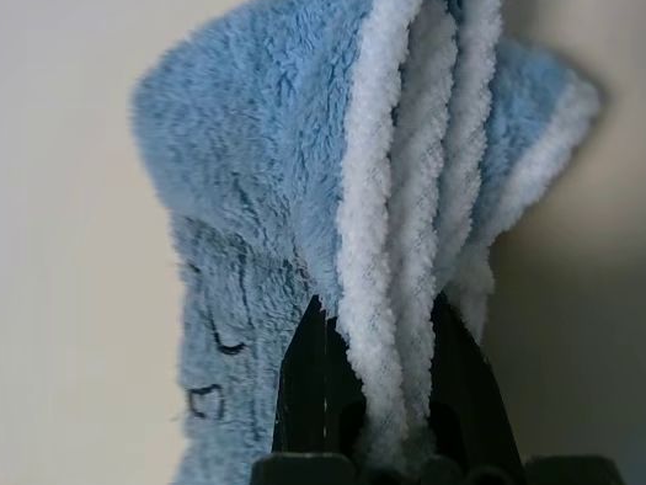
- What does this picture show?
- A fluffy blue cloth with white edging is bunched up between the black jaws of a gripper, against a plain pale background.
- what depth is pixel <364, 129> at
Report lengths in millimeters. Reply in plain English.
- The camera is 90 mm from pixel <364, 129>.
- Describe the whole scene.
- A soft blue cloth with thick white trim hangs in folds over and between two dark, pointed gripper fingers. Some dark stitched lines can be seen on the cloth at the lower left. The background is a plain, pale surface that gets darker toward the lower right.
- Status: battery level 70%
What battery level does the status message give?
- The battery level is 70%.
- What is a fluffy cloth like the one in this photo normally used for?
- It is normally used for drying or wiping things.
- Quick one: pixel <277, 474> or the rag at <354, 197>, which is farther out from the camera? Reply in plain English.
- The rag at <354, 197> is the farther one.
